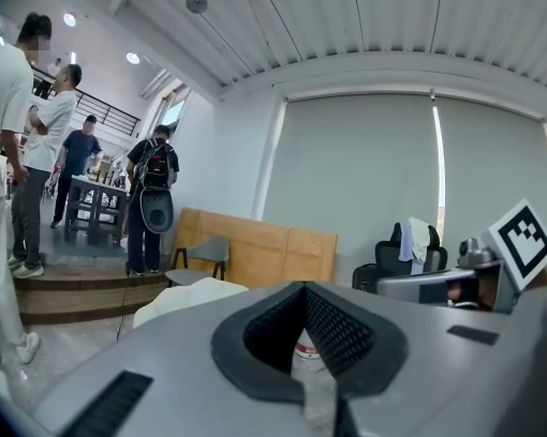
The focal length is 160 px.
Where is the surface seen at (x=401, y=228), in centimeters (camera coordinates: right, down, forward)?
(84.4, 9.0, 87.8)

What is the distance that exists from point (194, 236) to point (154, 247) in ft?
1.55

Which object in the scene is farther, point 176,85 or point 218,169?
point 176,85

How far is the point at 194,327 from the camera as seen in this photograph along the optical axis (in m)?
0.07

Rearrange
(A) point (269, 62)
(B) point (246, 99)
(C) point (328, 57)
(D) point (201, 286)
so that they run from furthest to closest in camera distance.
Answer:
(B) point (246, 99)
(A) point (269, 62)
(C) point (328, 57)
(D) point (201, 286)

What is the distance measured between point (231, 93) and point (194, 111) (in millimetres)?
1030

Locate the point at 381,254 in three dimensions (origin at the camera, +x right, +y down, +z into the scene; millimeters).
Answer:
(713, 262, 940)

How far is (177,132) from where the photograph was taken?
2.73 meters

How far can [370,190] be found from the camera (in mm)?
1250

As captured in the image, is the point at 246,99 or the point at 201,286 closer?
the point at 201,286

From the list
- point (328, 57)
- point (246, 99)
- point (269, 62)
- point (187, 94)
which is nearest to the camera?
point (328, 57)

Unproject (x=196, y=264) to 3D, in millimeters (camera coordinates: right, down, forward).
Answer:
(-902, 540, 1851)

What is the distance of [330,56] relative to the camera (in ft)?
3.87

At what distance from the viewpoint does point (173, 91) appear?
4.36 m

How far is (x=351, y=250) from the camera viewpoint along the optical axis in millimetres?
1301

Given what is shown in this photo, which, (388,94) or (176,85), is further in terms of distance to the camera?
(176,85)

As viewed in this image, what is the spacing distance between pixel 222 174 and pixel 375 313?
2028mm

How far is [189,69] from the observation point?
5.038ft

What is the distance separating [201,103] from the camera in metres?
2.49

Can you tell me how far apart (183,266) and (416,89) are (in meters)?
3.07

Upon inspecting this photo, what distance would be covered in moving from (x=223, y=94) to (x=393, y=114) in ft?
7.60

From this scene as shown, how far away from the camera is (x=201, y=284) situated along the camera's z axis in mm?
1060

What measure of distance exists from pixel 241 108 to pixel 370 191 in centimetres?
192.8
